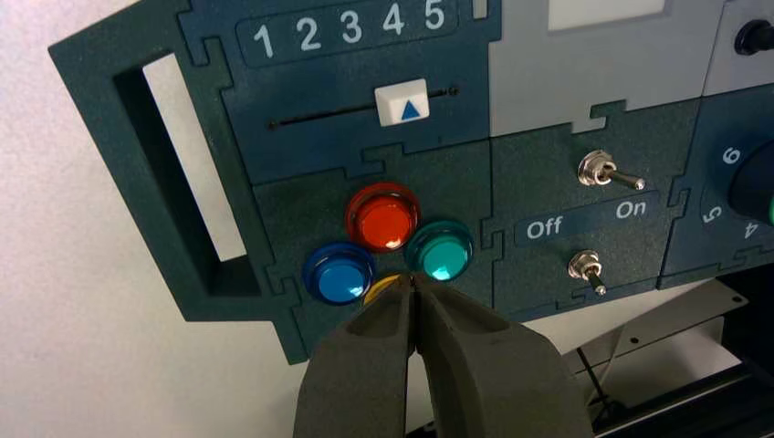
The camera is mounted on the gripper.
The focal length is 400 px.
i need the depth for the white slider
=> 0.135 meters.
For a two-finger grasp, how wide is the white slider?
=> 0.018 meters.
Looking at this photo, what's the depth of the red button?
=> 0.161 meters.
